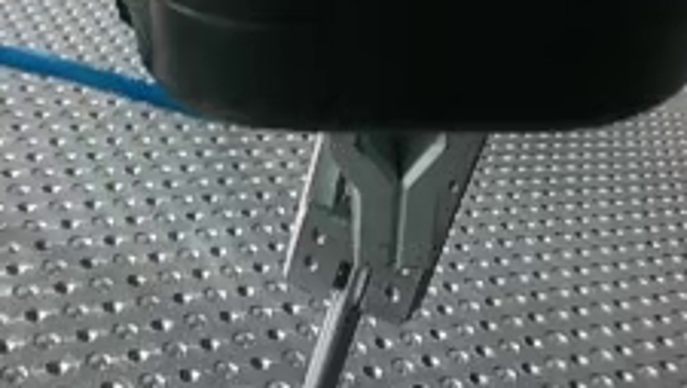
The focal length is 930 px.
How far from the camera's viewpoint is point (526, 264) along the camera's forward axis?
0.463m

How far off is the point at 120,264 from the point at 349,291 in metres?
0.192

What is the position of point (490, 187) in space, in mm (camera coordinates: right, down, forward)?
(83, -3, 531)

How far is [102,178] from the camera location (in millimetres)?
426

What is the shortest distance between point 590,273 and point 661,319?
0.130 feet

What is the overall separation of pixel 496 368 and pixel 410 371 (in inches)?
1.53

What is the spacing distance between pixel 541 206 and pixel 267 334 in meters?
0.224

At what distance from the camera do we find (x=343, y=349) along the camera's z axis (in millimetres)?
218

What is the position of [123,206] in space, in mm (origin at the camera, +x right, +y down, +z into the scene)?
(-99, 5, 415)

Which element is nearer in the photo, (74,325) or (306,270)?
(306,270)

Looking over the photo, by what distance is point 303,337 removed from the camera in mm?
363

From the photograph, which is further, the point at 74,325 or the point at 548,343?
the point at 548,343

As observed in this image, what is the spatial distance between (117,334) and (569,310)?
21.1cm

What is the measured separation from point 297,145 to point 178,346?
192 millimetres

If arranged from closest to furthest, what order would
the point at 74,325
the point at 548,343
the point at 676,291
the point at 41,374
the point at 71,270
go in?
the point at 41,374 → the point at 74,325 → the point at 71,270 → the point at 548,343 → the point at 676,291

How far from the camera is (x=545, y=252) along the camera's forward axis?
0.479 m

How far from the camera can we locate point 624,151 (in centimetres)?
63.6

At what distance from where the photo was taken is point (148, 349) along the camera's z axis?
333 mm

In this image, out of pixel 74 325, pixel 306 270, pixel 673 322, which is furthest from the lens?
pixel 673 322

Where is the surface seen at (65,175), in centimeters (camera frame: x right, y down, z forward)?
(-12.7, -0.8, 42.0)

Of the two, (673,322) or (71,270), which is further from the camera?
(673,322)

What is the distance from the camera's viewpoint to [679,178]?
621mm

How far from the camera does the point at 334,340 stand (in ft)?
0.710
